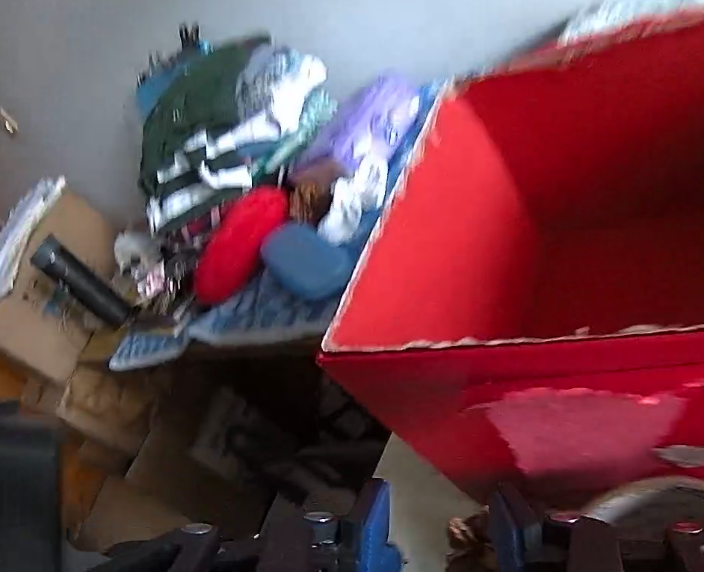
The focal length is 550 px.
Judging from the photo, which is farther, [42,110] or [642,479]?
[42,110]

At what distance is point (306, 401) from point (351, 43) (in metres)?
0.726

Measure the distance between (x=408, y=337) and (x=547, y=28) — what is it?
62.5 cm

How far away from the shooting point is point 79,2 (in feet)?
3.164

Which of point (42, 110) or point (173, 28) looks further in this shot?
point (42, 110)

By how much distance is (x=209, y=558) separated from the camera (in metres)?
0.079

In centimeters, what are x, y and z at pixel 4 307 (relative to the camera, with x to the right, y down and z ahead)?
(-73.1, 2.1, 100.5)

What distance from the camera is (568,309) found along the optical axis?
1.039 feet

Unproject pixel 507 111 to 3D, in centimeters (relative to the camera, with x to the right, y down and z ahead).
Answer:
(8.6, -10.3, 30.4)

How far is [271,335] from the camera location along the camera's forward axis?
554mm

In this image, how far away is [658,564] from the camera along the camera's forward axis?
73 millimetres

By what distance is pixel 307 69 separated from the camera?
0.787m

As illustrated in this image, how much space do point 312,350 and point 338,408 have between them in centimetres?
75.1

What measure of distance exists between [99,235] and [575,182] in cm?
111.0

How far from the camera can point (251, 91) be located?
705 mm

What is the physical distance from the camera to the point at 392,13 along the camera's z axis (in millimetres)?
768

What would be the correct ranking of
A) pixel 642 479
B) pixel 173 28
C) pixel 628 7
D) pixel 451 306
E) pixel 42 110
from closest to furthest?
1. pixel 642 479
2. pixel 451 306
3. pixel 628 7
4. pixel 173 28
5. pixel 42 110

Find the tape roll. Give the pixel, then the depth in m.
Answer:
[662,499], 0.162 m

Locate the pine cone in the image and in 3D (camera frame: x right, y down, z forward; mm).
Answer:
(468, 543), at (47, 107, 211)
